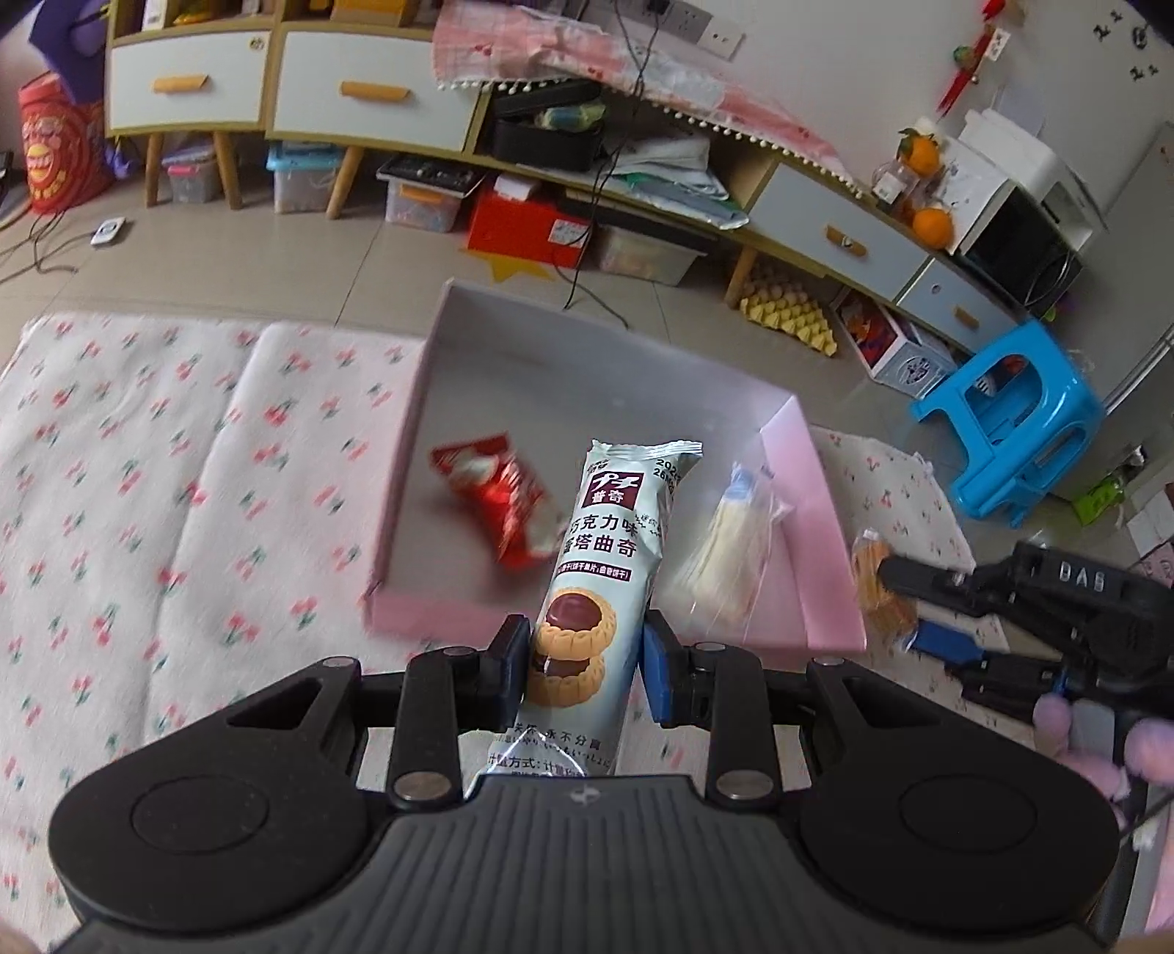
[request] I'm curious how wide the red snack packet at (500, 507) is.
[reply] 1.4 inches
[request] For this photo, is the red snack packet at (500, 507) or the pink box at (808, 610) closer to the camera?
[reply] the red snack packet
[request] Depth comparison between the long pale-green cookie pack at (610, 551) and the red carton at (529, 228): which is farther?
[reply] the red carton
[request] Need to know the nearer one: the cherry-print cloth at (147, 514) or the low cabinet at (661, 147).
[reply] the cherry-print cloth
